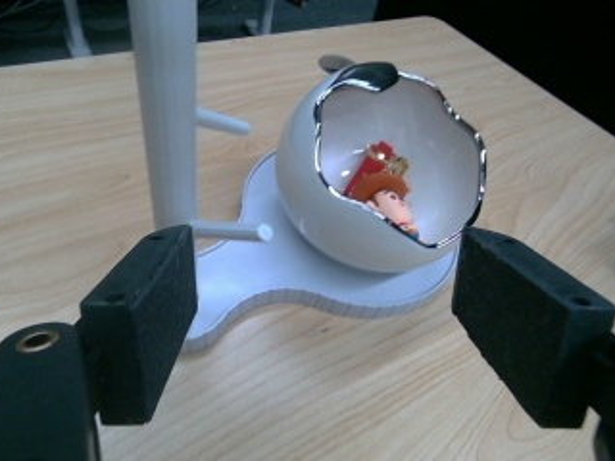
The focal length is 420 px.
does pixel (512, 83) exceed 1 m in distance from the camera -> No
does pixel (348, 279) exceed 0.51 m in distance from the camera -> No
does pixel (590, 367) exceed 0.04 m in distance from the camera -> Yes
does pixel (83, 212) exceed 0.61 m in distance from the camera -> No
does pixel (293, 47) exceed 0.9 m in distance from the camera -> No
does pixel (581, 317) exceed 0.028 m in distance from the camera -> Yes
